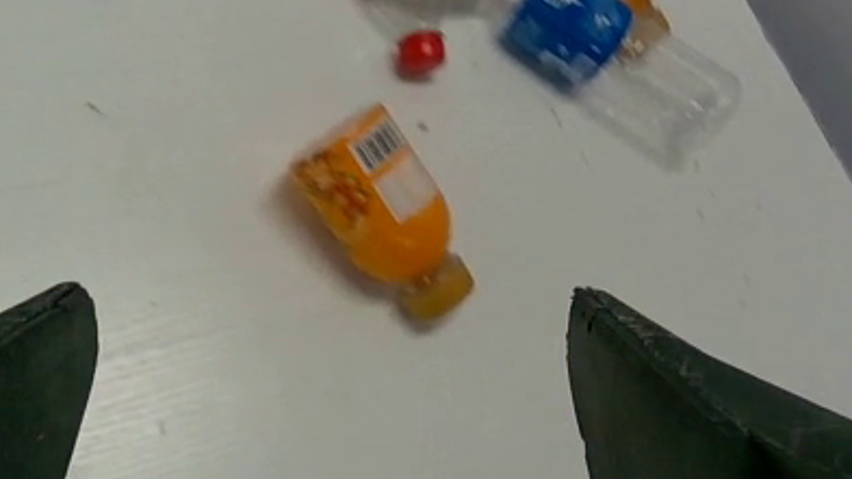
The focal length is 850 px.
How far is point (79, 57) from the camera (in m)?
0.477
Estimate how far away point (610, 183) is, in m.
0.602
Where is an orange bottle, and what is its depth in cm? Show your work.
Pixel: (371, 189)
Endpoints: (332, 133), (450, 310)
Span in the image = √((450 - 332)² + (310 - 133)²) = 213 px
Real span ≈ 11.9 cm
Depth = focal length · real span / span in the image = 850 · 11.9 / 213 = 47.5 cm
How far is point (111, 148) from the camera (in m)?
0.463
